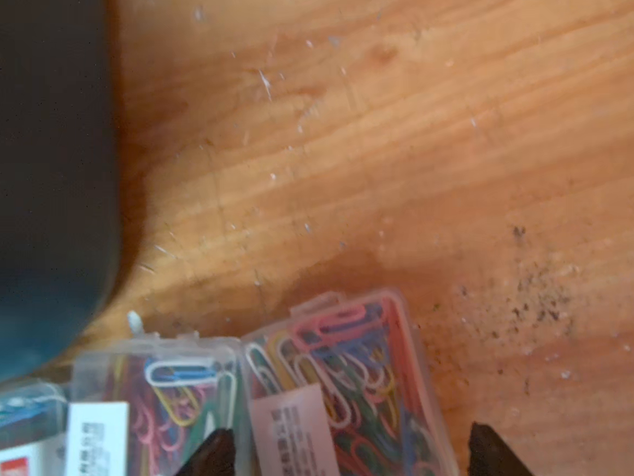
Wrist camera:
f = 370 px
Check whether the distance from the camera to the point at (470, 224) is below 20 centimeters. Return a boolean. true
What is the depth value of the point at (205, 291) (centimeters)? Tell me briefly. Somewhere near 14.2 centimeters.
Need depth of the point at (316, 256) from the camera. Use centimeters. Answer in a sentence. Its depth is about 13.3 centimeters.
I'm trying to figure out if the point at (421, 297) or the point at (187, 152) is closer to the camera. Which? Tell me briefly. the point at (421, 297)
